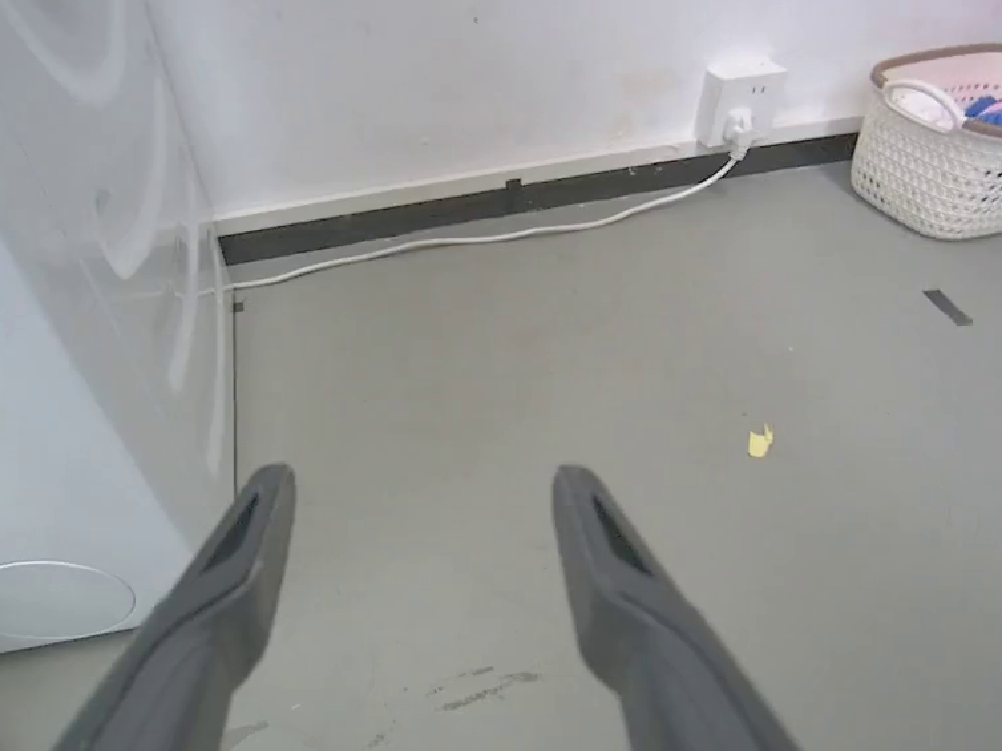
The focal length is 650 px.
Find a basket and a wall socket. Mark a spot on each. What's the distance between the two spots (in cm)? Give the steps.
Basket: at (968, 178), depth ≈ 71.5 cm
Wall socket: at (743, 79), depth ≈ 78.4 cm
Difference in the image plane ≈ 27.0 cm
Depth difference = 78.4 − 71.5 = 6.9 cm
Straight-line distance = √(difference in the image plane² + depth difference²) = √(27.0² + 6.9²) = 27.9 cm
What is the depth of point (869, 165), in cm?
82.5
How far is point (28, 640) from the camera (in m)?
0.486
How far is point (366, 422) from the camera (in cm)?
67.1
